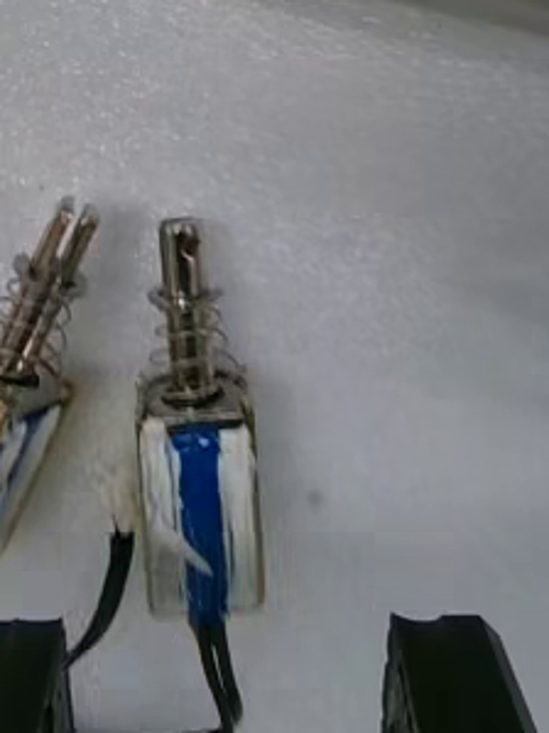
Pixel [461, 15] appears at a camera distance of 12cm.
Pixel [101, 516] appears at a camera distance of 15cm.
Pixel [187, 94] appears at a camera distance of 12cm.
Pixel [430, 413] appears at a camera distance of 14cm.
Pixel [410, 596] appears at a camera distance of 16cm.
